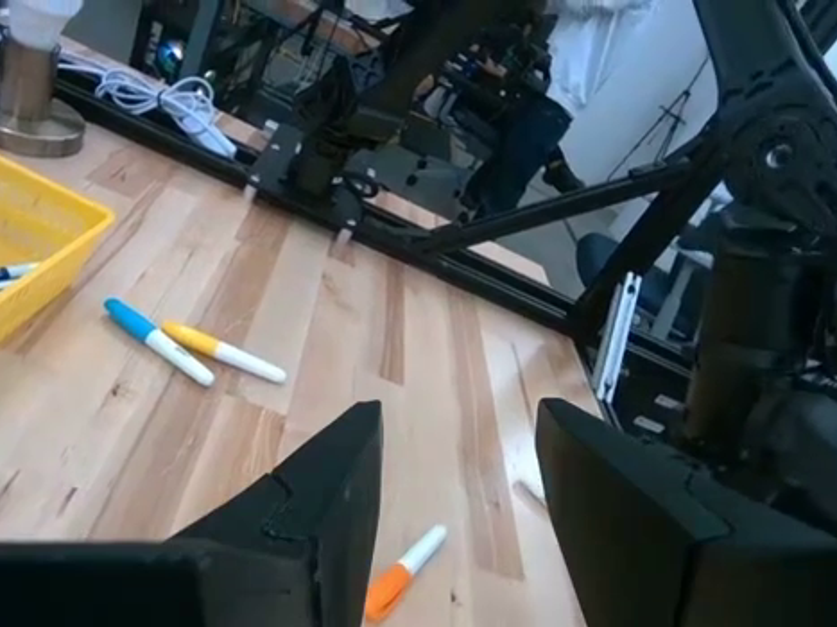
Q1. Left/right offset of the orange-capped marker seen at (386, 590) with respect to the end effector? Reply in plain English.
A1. Relative to the jaws, the side-to-side position of the orange-capped marker seen at (386, 590) is 1.0 inches left.

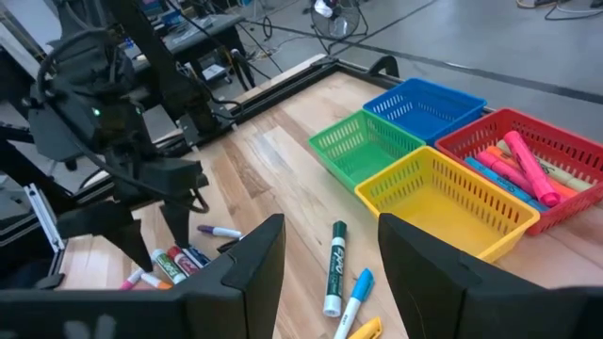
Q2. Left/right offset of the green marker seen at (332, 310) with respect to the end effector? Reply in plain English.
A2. Relative to the jaws, the side-to-side position of the green marker seen at (332, 310) is 0.8 inches right.

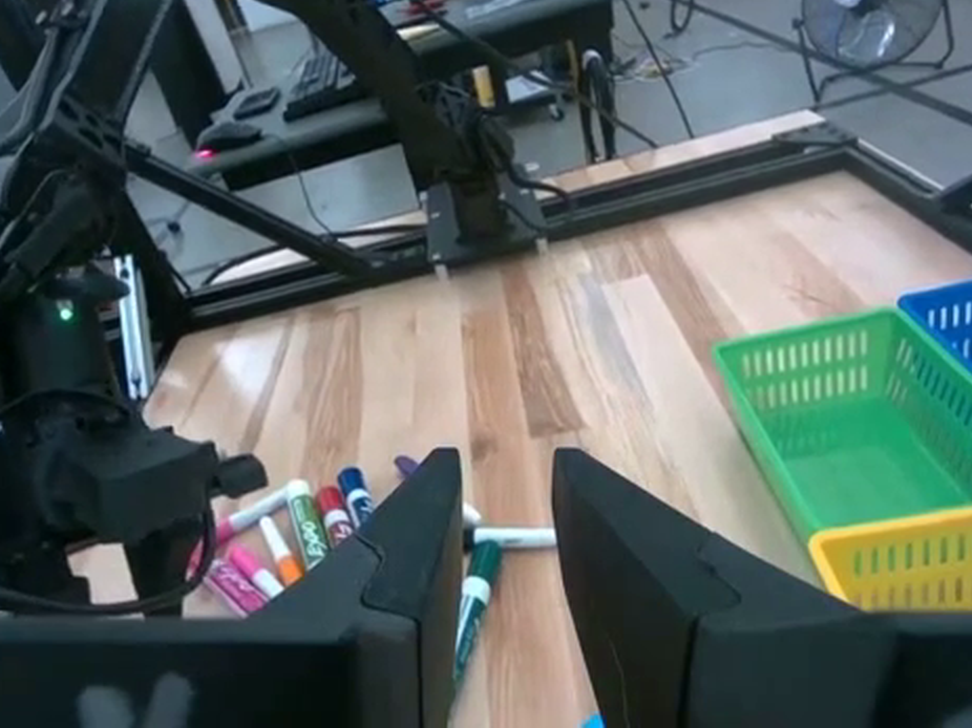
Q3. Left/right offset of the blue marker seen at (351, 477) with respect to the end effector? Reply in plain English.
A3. Relative to the jaws, the side-to-side position of the blue marker seen at (351, 477) is 2.8 inches left.

